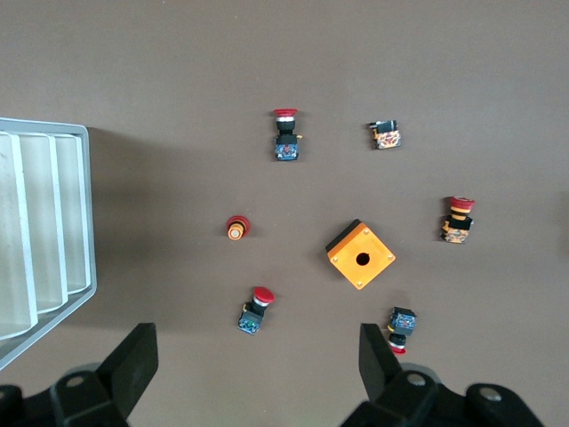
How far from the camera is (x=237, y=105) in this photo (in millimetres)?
542

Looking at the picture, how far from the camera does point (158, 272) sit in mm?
599

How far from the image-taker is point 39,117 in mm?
539

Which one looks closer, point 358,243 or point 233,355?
point 358,243

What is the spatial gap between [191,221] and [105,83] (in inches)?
9.89

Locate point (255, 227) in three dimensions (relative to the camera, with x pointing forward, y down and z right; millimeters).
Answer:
(586, 16, -53)

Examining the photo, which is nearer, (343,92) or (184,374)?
(343,92)

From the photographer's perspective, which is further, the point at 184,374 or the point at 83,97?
the point at 184,374

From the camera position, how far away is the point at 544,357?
2.149ft

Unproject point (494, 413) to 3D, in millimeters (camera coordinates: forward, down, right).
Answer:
(90, 52, 55)

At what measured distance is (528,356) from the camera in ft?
2.145

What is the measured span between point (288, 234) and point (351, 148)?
0.177 meters

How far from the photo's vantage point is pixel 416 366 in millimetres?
652

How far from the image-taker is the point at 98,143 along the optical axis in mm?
550

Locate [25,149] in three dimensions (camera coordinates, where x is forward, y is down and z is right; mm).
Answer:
(441, -89, -338)

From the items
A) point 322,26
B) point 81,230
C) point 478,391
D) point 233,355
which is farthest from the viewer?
point 233,355

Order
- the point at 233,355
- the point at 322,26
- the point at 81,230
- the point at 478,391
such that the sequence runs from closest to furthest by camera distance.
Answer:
the point at 478,391, the point at 322,26, the point at 81,230, the point at 233,355

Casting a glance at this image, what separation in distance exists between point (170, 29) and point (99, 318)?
50.3 centimetres

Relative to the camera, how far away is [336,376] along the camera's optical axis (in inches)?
25.71

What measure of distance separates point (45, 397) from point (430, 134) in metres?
0.582

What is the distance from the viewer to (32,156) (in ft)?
1.478

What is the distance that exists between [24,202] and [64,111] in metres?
0.190

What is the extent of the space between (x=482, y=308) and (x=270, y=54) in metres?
0.577
